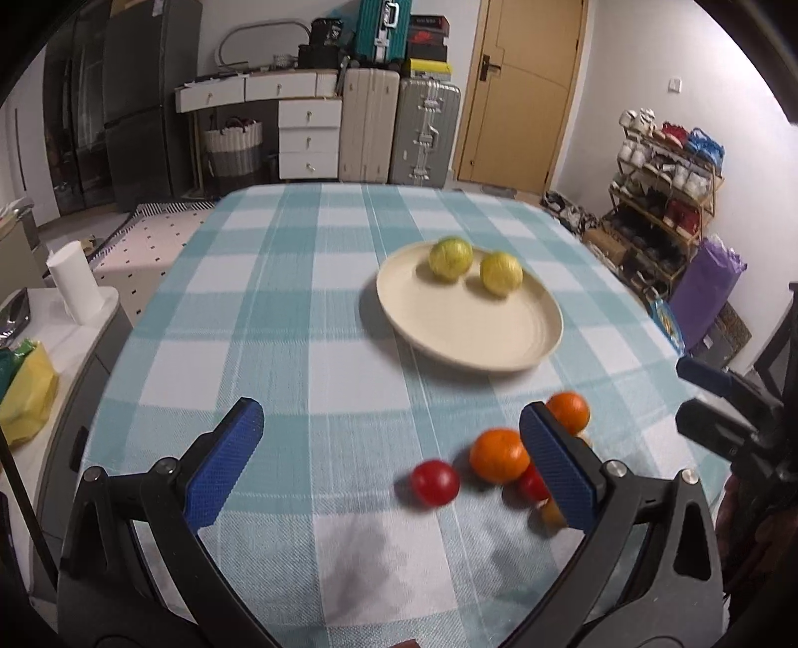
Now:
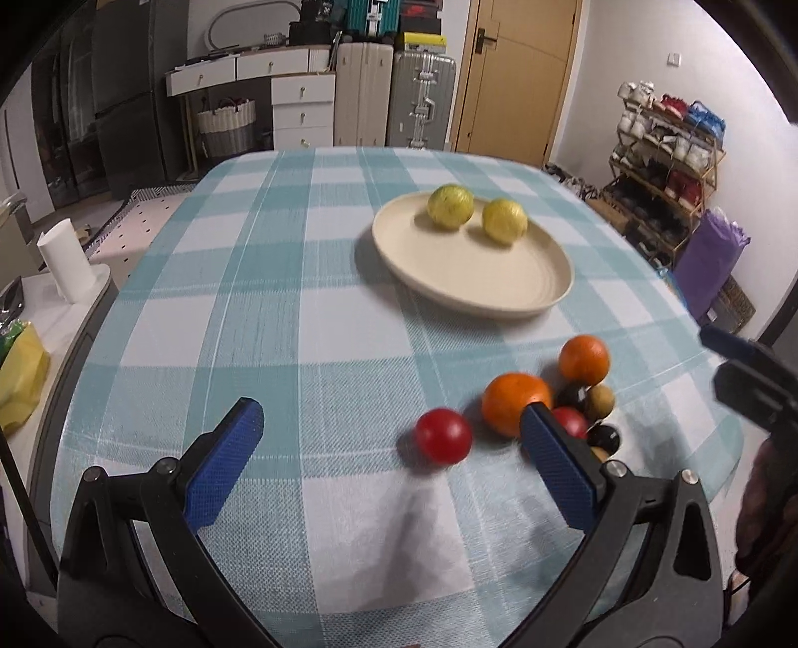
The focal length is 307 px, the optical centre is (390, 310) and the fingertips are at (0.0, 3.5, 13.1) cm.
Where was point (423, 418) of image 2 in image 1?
[418, 467]
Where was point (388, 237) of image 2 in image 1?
[391, 290]
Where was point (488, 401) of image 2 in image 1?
[475, 453]
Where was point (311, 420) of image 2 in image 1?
[320, 465]
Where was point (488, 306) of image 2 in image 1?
[481, 365]
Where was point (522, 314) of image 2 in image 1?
[513, 369]
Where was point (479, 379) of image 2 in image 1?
[469, 431]
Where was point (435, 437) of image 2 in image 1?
[427, 484]
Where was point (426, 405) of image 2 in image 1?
[421, 455]
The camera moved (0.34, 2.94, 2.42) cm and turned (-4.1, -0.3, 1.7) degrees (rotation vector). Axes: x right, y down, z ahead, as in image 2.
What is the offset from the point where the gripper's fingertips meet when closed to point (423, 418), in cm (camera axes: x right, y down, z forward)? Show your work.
In image 1: (418, 467)
Lens distortion: too large to triangulate
Depth by eye ≈ 15.7 cm
Right of the camera ≈ 1.8 cm
Down from the camera ≈ 5.8 cm
From the fingertips = (right, down, depth) − fingertips = (1.8, 5.8, 15.7) − (0.0, 3.5, 13.1) = (1.8, 2.3, 2.6) cm
Is that point where the fingertips would close? no
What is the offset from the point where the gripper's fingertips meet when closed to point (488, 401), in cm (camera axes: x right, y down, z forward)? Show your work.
In image 1: (475, 453)
Lens distortion: too large to triangulate
Depth by eye ≈ 16.9 cm
Right of the camera ≈ 5.7 cm
Down from the camera ≈ 5.3 cm
From the fingertips = (right, down, depth) − fingertips = (5.7, 5.3, 16.9) − (0.0, 3.5, 13.1) = (5.7, 1.8, 3.8) cm
Is that point where the fingertips would close? no
